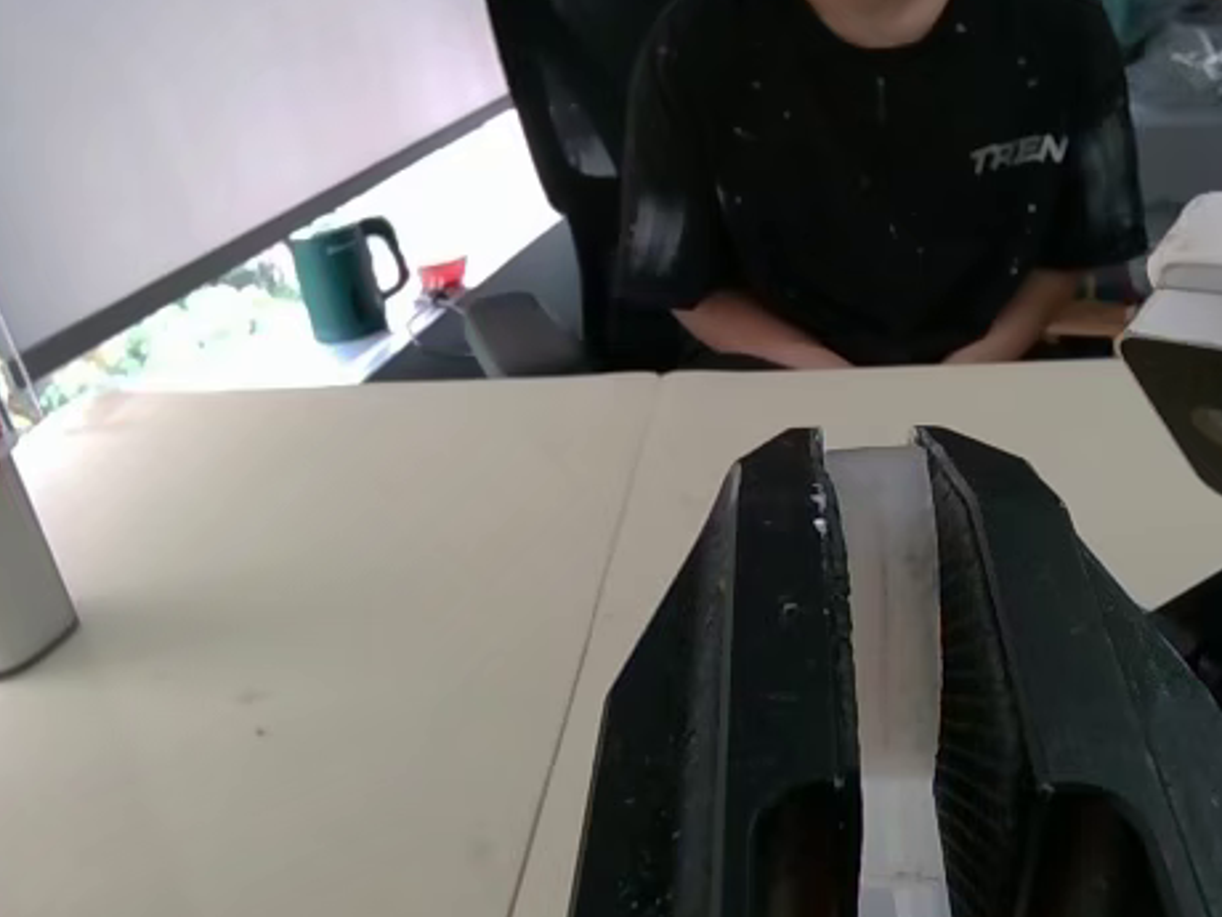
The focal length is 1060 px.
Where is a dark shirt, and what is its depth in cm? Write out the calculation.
Position in the image: (877, 195)
Edge pixels: (625, 180), (1127, 108)
Apparent size = √((1127 - 625)² + (180 - 108)²) = 507 px
Real size ≈ 45.5 cm
Depth = focal length · real size / apparent size = 1060 · 45.5 / 507 = 95.1 cm
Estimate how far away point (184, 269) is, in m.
1.043
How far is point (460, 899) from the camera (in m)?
0.333
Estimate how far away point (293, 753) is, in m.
0.391
